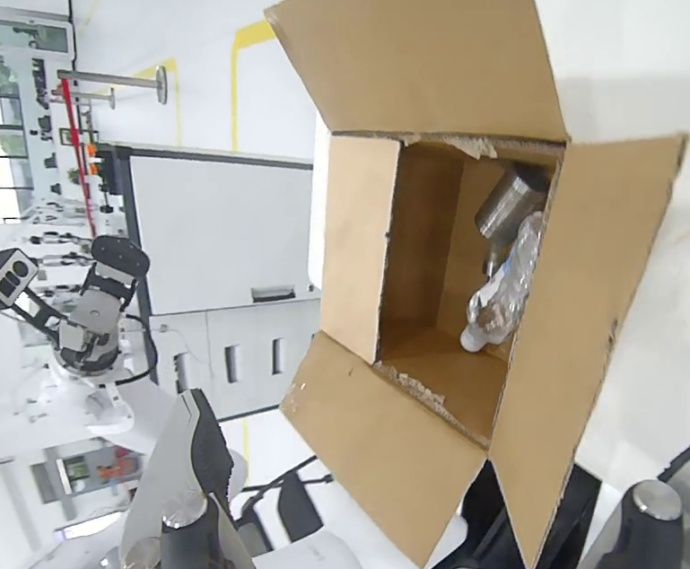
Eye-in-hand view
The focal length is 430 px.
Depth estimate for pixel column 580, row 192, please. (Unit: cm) 24.8
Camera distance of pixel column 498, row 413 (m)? 0.317
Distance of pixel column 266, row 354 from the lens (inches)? 51.9
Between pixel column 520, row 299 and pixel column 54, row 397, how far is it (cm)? 58.2
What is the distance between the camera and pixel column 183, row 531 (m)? 0.080
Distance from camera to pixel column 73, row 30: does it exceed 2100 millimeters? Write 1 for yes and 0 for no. 1
